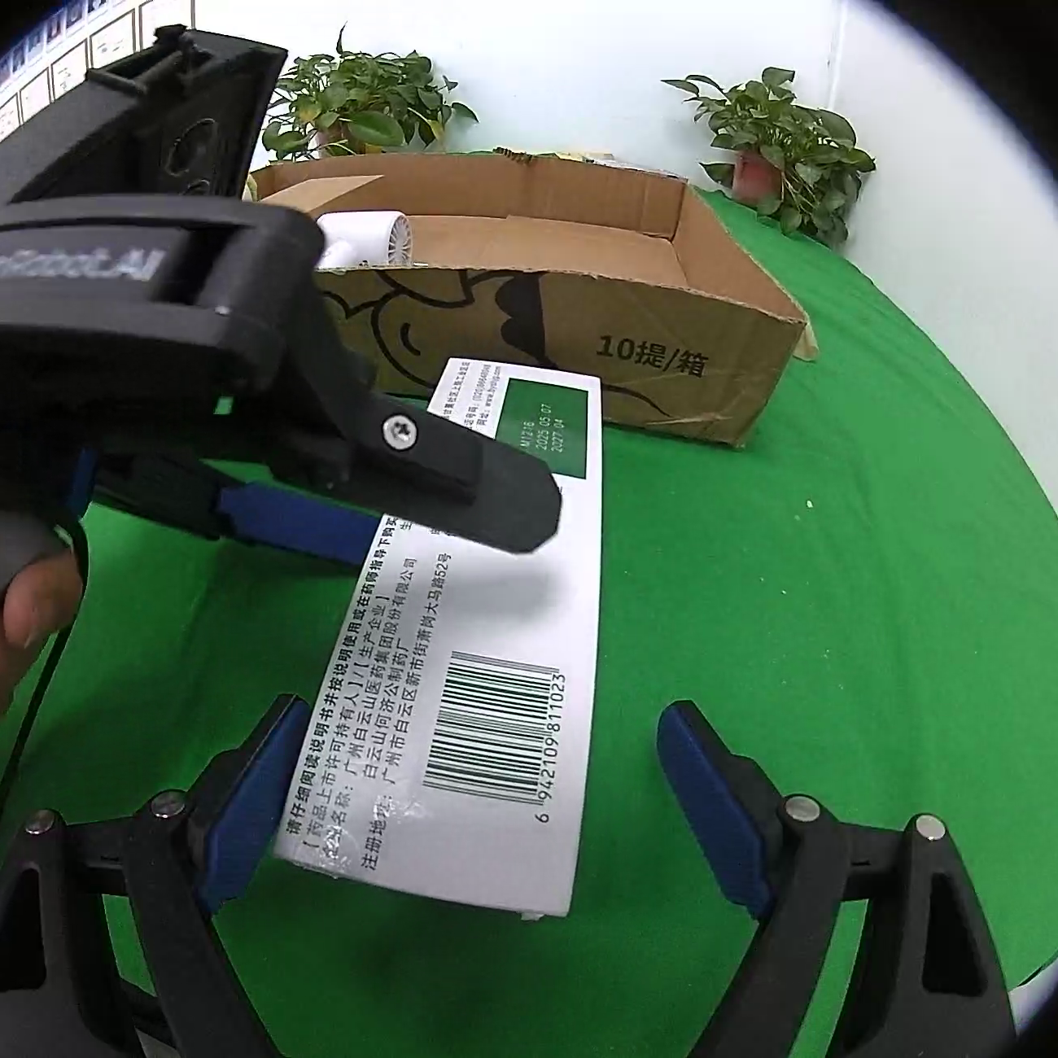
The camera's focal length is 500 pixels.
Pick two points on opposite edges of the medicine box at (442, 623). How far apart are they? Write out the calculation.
Actual size ~ 6.2 cm
Edges: (349, 607), (597, 652)
Size in the image = sqrt((597 - 349)**2 + (652 - 607)**2) = 252 px
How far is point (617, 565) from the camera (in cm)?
17.7
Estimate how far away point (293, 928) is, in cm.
10.1
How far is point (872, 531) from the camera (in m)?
0.197
